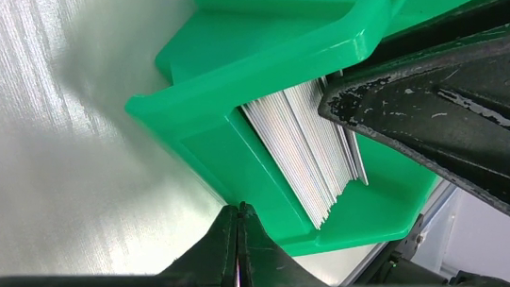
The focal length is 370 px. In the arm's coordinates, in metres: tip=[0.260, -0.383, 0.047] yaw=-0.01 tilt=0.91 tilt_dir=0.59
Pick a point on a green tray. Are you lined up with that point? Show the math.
Green tray: at (286, 18)
Going straight down, the gripper lands at: (187, 188)
Gap right in the picture ≈ 0.003 m
Gap up in the picture ≈ 0.074 m
Picture right, in the arm's axes = (cos(yaw), sin(yaw)) = (cos(-0.01), sin(-0.01)) = (1.000, -0.010)
Picture up, in the arm's axes = (-sin(yaw), cos(yaw)) = (0.010, 1.000)
Move = gap right · picture right + gap up · picture up = 0.003 · (1.000, -0.010) + 0.074 · (0.010, 1.000) = (0.004, 0.074) m
Target = tip + move = (0.260, -0.383) + (0.004, 0.074) = (0.264, -0.309) m
Distance to move = √(0.004² + 0.074²) = 0.074 m
Lined up (within 0.02 m)? 0.074 ≥ 0.02, so no
